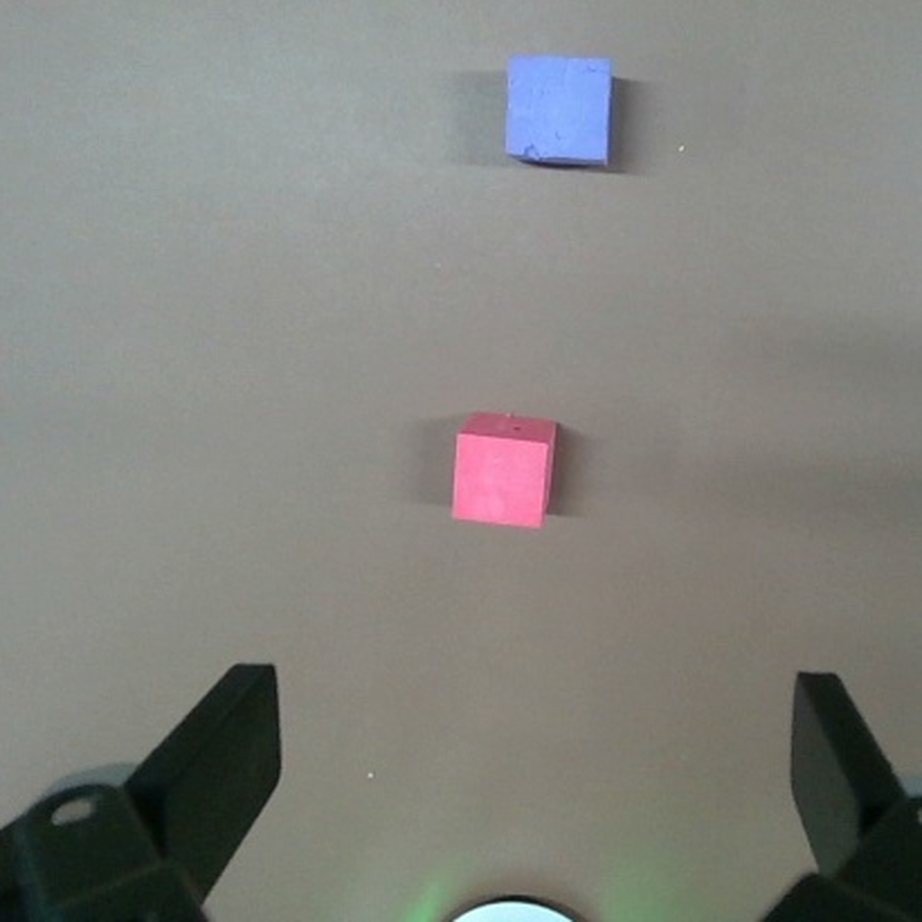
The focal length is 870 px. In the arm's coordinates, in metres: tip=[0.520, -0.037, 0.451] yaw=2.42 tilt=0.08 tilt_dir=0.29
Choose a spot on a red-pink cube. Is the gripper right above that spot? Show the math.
Red-pink cube: pixel (502, 450)
Going straight down, the gripper lands at: (605, 378)
Offset right in the picture ≈ -0.066 m
Offset up in the picture ≈ -0.040 m
Picture right, in the arm's axes = (cos(yaw), sin(yaw)) = (cos(2.42), sin(2.42)) = (-0.751, 0.661)
Picture up, in the arm's axes = (-sin(yaw), cos(yaw)) = (-0.661, -0.751)
Move = offset right * picture right + offset up * picture up = -0.066 * (-0.751, 0.661) + (-0.040) * (-0.661, -0.751) = (0.076, -0.014) m
Target = tip + move = (0.520, -0.037) + (0.076, -0.014) = (0.596, -0.051) m
Length of the move = sqrt(0.076^2 + (-0.014)^2) = 0.077 m
Lined up (within 0.02 m)? 0.077 >= 0.02, so no
